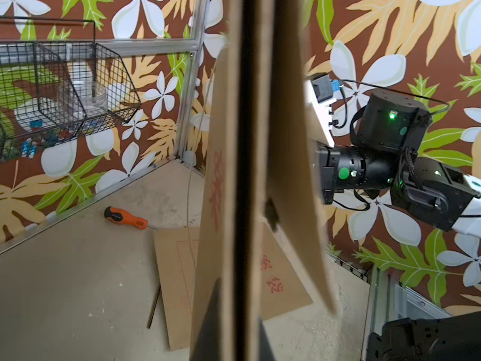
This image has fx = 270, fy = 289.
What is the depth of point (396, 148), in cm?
33.2
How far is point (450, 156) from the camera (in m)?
0.59
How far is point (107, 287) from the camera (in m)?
0.55
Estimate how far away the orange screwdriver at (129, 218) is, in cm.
67.2
